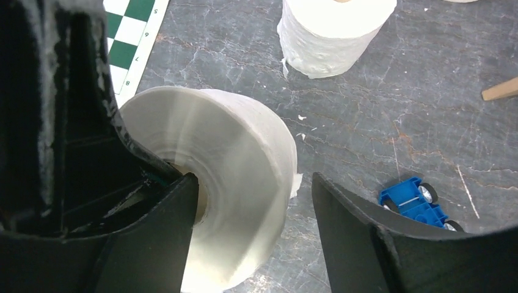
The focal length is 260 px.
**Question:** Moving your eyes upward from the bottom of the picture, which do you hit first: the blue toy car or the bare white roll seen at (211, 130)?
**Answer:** The blue toy car

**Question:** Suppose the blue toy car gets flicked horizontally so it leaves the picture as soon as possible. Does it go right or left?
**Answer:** Right

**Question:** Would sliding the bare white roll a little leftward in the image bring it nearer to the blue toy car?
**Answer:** No

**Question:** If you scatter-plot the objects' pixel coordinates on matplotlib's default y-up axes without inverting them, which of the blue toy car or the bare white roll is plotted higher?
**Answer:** The blue toy car

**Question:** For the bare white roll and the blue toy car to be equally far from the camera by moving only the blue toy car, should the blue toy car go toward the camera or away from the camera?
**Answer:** Toward the camera

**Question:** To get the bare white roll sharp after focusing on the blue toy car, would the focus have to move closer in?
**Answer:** Yes

